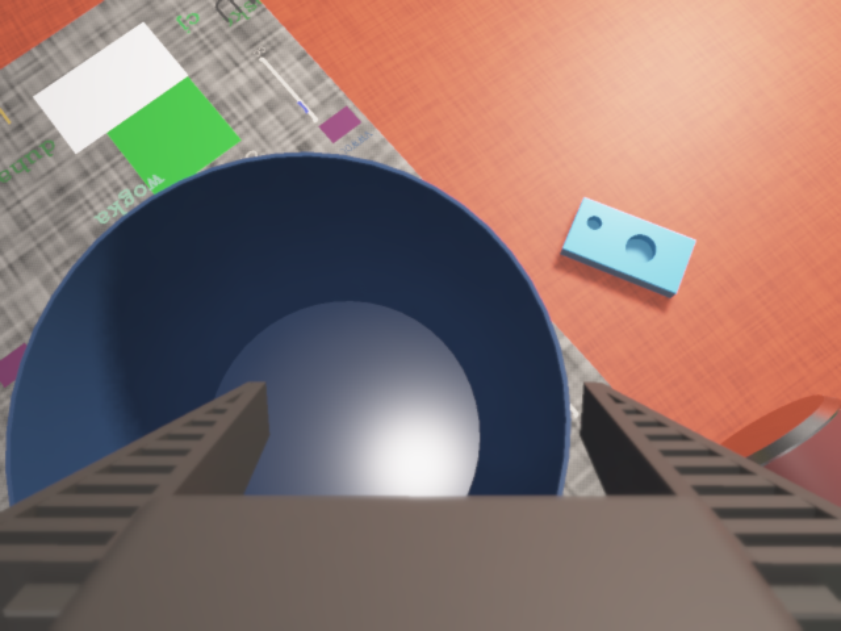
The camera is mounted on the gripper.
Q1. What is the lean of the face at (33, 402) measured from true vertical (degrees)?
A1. About 0 deg.

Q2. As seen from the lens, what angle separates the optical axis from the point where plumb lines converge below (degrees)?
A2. About 15 deg.

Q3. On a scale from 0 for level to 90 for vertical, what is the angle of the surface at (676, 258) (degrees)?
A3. About 0 deg.

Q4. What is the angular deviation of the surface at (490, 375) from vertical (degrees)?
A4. About 19 deg.

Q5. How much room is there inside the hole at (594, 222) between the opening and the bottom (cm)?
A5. About 0.6 cm.

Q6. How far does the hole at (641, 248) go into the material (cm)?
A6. About 0.7 cm.

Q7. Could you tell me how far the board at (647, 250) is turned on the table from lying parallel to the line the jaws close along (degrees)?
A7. About 24 deg.

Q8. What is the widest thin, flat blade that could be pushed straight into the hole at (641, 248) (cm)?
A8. About 1.6 cm.

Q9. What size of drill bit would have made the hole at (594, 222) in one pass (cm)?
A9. About 0.8 cm.

